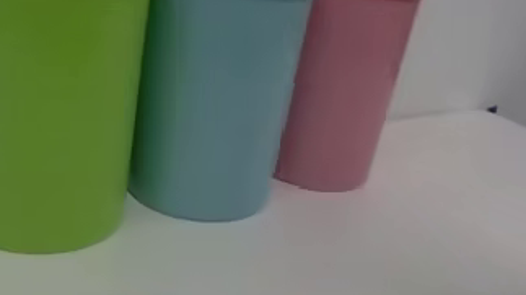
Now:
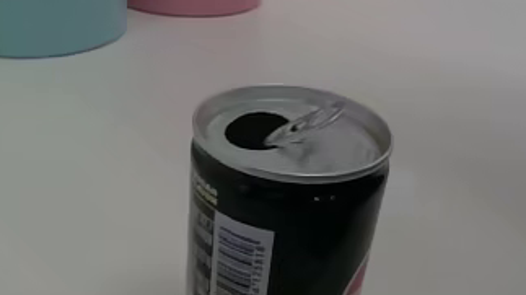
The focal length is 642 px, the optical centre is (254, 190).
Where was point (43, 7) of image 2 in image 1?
[220, 188]
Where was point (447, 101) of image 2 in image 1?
out of view
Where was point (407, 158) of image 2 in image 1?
out of view
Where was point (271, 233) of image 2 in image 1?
out of view
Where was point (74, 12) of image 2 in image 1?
[240, 192]
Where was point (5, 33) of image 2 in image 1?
[190, 203]
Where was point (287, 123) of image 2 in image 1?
out of view
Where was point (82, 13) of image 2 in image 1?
[245, 193]
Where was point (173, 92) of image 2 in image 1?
[310, 267]
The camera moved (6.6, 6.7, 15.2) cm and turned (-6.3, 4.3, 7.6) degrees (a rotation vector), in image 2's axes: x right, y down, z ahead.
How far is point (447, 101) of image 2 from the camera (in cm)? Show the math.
Match in image 1: out of view, so can't triangulate
Estimated depth ≈ 45.1 cm
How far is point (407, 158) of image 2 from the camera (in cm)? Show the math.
Match in image 1: out of view, so can't triangulate
Estimated depth ≈ 37.2 cm
